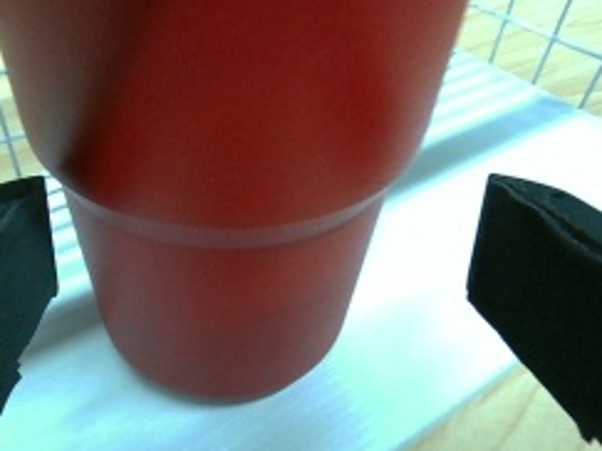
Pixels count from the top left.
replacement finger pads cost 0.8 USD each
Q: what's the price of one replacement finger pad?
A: 0.8 USD
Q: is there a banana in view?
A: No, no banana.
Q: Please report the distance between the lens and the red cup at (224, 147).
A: About 0.083m
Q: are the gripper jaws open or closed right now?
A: Open.
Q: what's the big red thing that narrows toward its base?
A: It looks like a red cup or tumbler.
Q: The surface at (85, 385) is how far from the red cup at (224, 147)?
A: About 0.105m
